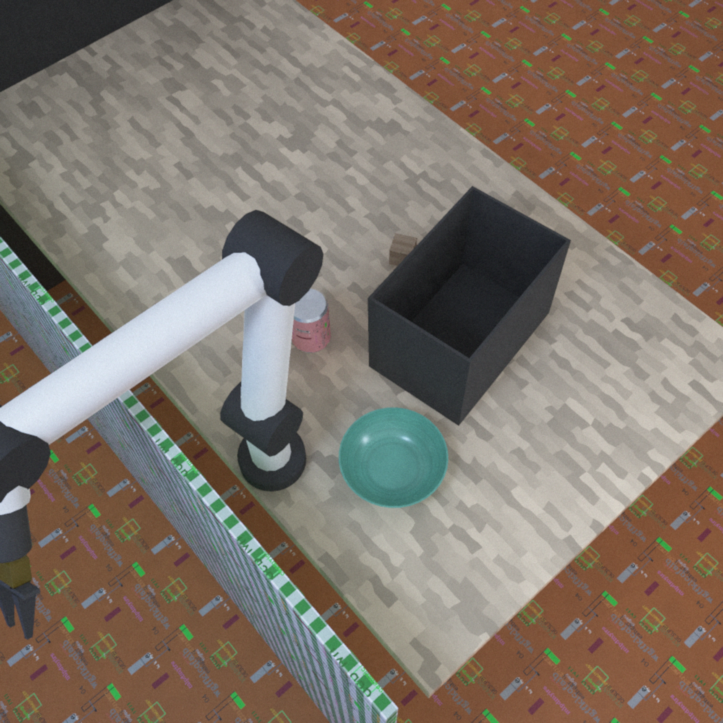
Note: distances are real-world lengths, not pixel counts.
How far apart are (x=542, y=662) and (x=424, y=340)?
96.6 cm

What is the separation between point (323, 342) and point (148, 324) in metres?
0.59

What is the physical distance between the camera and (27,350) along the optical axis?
7.906ft

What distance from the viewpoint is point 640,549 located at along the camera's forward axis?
2095 mm

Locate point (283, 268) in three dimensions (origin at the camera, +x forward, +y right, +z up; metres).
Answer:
(1.058, -0.094, 0.113)

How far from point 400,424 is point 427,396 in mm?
69

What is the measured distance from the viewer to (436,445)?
4.863ft

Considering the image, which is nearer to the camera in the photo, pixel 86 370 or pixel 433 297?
pixel 86 370

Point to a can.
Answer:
(311, 322)

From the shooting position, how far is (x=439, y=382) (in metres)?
1.46

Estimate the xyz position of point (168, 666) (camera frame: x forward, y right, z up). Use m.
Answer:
(1.974, -0.438, -0.692)

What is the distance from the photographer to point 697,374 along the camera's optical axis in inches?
62.15

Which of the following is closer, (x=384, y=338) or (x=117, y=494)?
(x=384, y=338)

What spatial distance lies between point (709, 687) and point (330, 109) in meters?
1.53

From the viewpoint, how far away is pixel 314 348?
62.91 inches

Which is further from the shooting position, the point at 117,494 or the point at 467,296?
the point at 117,494

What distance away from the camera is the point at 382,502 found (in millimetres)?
1434

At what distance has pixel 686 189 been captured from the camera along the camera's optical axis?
2.67 m
